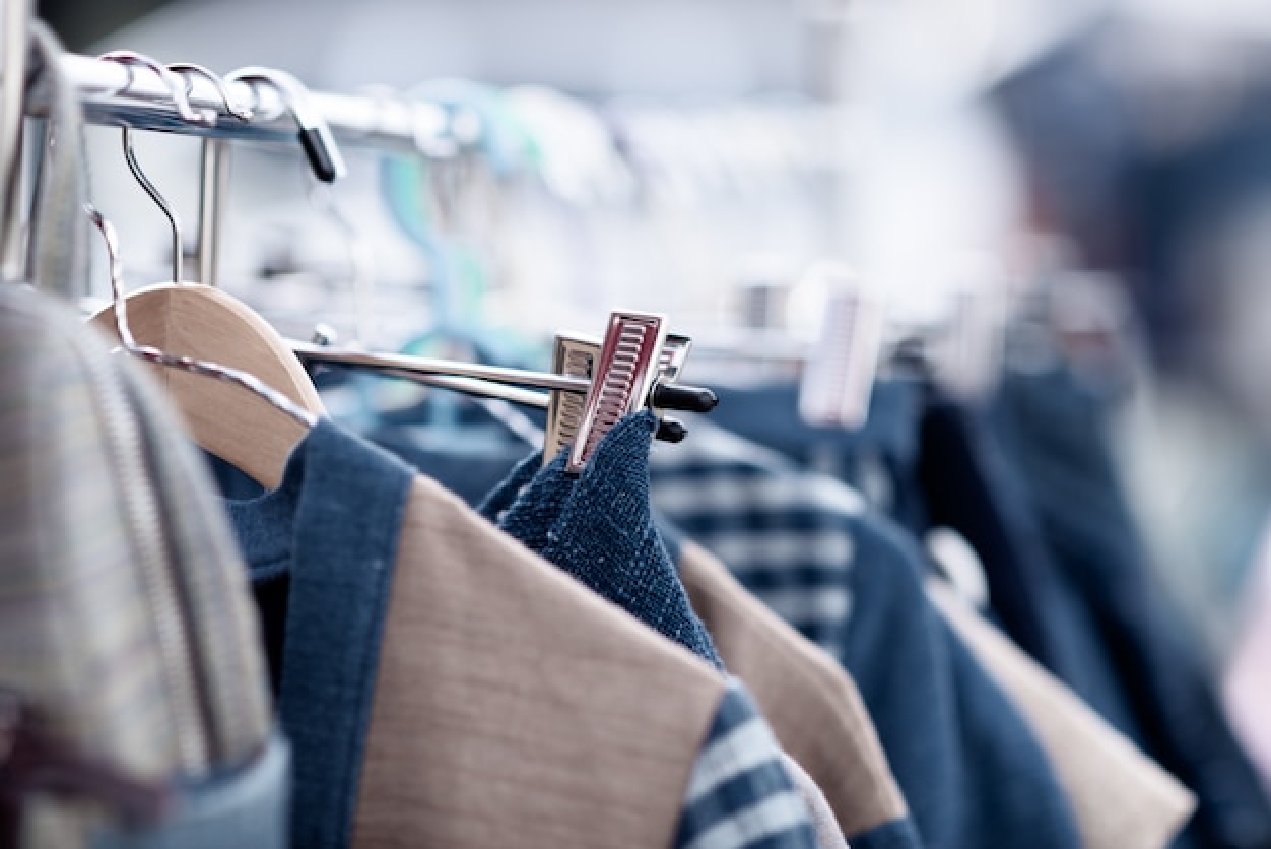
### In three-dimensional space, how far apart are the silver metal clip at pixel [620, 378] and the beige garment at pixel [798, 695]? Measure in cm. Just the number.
20.6

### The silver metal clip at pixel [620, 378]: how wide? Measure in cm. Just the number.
2.4

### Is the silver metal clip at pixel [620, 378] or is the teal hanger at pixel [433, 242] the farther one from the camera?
teal hanger

